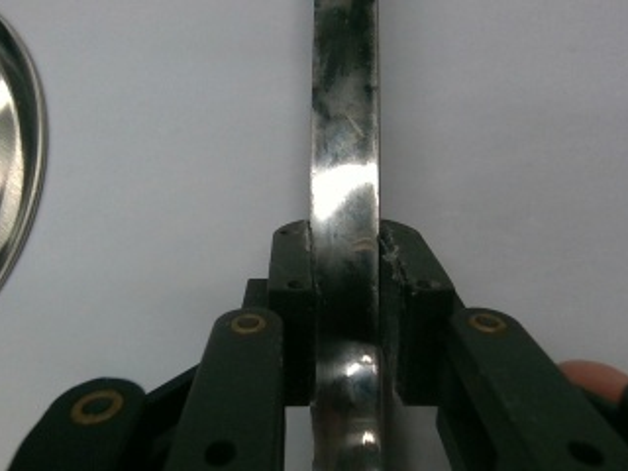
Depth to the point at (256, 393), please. 5.6 centimeters
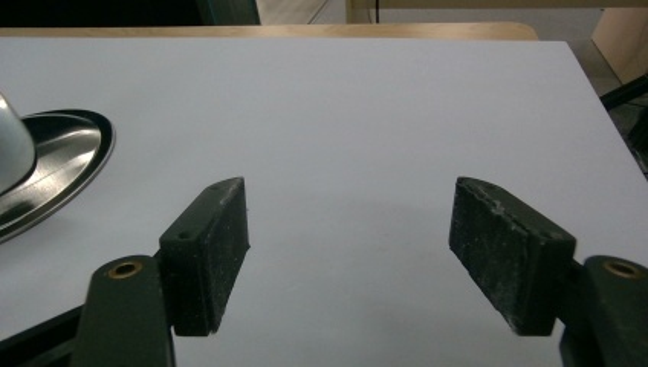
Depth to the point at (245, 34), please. 39.4 centimeters
